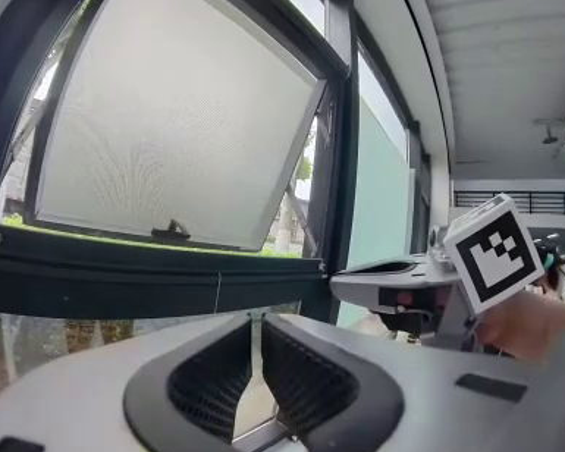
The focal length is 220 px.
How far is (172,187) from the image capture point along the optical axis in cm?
60.7

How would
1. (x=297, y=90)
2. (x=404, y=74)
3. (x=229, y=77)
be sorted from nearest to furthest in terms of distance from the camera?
(x=229, y=77) < (x=297, y=90) < (x=404, y=74)

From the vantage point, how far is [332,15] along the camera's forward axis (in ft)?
2.817

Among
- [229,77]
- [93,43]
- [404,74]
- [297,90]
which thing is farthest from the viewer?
[404,74]

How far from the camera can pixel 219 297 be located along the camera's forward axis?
43.7 centimetres

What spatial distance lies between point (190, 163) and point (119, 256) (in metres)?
0.409

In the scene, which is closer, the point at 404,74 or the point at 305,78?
the point at 305,78

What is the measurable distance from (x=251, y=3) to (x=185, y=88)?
324mm

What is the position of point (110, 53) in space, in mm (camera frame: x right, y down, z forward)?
(-408, -419, 350)

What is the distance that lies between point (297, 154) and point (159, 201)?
547 millimetres

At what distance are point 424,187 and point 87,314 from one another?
3268 mm

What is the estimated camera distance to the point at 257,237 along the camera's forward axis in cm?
91.5

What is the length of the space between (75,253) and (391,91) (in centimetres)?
221.3

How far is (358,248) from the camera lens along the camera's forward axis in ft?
3.915

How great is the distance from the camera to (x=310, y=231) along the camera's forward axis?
80.7 cm

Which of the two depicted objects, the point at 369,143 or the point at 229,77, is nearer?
the point at 229,77

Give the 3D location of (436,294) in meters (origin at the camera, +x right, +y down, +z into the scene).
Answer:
(0.130, 0.058, 0.168)

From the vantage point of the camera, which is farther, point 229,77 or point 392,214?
point 392,214

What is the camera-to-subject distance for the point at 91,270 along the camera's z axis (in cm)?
25.2

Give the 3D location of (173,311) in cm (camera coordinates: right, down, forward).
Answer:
(-19.6, 16.2, 36.8)

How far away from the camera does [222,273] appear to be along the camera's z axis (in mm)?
433

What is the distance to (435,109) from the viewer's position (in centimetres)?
183.9

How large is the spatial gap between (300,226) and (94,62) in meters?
0.826
